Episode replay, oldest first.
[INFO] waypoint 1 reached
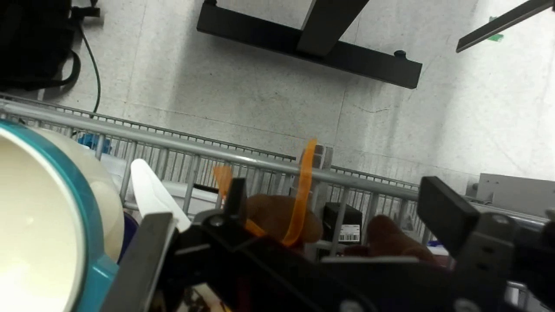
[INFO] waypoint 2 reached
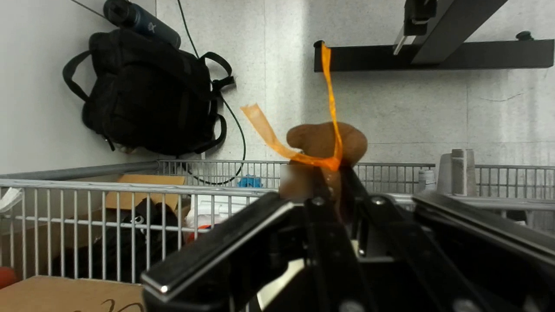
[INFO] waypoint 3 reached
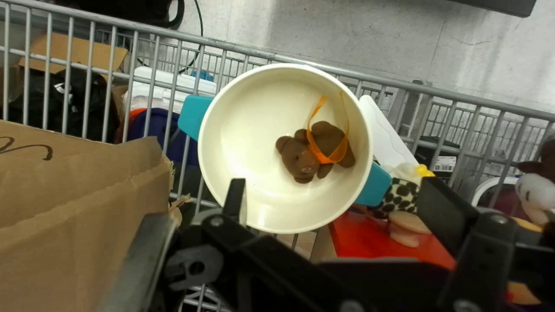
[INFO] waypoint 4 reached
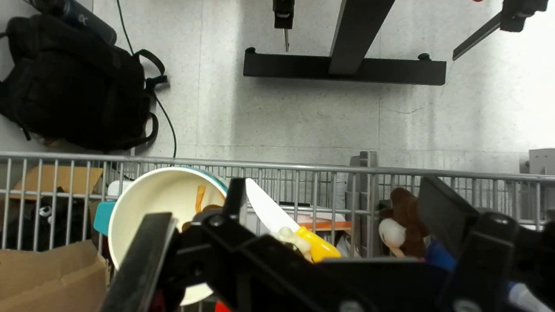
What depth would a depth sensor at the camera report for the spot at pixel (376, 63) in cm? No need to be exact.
97
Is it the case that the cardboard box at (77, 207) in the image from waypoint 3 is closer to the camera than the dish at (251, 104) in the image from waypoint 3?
yep
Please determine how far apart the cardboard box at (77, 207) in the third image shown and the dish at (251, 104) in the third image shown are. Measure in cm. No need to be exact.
14
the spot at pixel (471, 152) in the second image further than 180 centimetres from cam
nope
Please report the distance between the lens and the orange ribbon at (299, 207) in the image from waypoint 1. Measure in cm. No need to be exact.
18
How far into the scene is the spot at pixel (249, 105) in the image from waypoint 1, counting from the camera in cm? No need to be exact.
94
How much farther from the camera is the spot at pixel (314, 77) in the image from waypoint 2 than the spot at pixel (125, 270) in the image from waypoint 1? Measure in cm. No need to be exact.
97
